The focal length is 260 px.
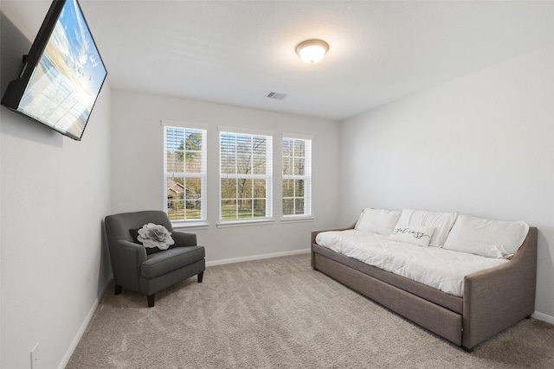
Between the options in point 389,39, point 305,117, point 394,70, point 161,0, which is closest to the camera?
point 161,0

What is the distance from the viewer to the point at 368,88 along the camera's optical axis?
3.47 meters

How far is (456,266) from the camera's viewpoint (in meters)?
2.22

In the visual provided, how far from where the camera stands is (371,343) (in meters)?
2.08

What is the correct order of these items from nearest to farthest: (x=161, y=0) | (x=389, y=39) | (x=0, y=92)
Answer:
1. (x=0, y=92)
2. (x=161, y=0)
3. (x=389, y=39)

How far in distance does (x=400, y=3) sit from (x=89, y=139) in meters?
2.89

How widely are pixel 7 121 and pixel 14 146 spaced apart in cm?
12

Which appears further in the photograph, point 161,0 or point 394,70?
point 394,70

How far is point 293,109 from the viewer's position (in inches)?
174

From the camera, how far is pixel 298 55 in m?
2.60

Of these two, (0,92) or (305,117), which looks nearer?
(0,92)

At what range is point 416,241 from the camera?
3072 mm

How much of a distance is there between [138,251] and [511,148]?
399 cm

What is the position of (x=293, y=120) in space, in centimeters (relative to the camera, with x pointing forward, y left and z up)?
(473, -29, 116)

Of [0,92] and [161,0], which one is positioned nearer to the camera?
[0,92]

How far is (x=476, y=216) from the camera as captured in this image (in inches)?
118

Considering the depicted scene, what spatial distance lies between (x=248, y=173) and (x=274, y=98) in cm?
128

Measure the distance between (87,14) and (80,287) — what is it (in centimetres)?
217

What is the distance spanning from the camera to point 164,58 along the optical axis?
2660mm

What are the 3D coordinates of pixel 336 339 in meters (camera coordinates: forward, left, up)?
(2.13, -0.48, -1.27)

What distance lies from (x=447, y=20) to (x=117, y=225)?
3.71 meters

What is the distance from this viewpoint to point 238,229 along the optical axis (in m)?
4.26

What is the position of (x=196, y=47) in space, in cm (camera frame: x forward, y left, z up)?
(246, 76, 130)
